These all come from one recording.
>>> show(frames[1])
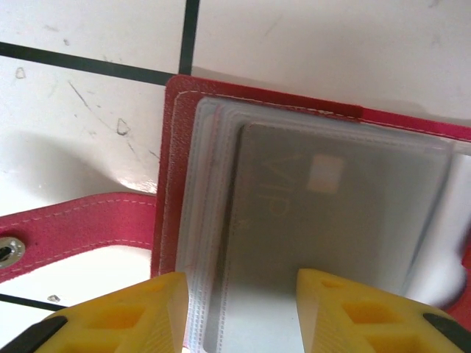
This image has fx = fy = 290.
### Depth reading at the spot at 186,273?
10.0 cm

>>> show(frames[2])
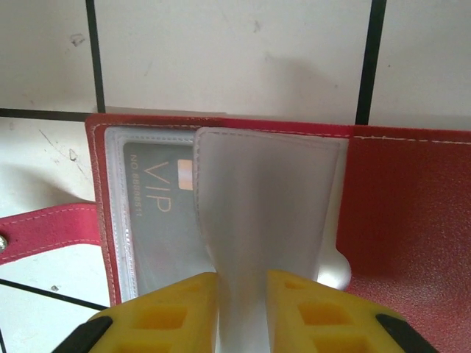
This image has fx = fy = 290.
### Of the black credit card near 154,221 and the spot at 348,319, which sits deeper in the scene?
the black credit card near 154,221

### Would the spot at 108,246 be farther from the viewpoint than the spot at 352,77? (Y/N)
Y

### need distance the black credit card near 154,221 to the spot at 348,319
7.6 cm

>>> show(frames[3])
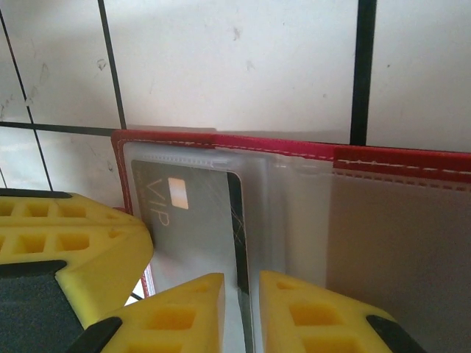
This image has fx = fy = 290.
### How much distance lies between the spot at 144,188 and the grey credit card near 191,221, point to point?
2.6 cm

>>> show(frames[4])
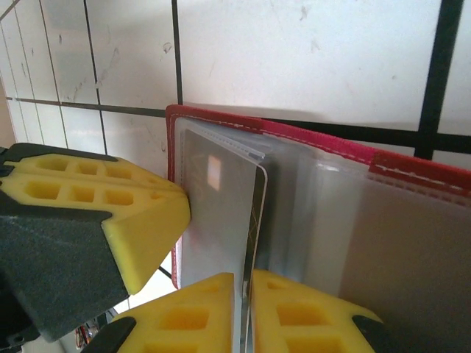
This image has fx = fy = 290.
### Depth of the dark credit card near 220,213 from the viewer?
10.3 cm

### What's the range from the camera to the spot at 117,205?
9.9 cm

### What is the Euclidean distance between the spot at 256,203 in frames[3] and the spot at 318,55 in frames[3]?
4.3 cm

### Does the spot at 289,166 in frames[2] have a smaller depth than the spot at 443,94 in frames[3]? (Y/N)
N

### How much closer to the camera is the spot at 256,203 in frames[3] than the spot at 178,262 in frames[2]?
2.8 cm

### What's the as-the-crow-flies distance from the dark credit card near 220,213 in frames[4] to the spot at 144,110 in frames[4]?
8.7 cm

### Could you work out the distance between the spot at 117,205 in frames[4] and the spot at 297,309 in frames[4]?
6.7 cm

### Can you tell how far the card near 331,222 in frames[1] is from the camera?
8.6 cm

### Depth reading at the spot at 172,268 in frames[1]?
10.3 cm

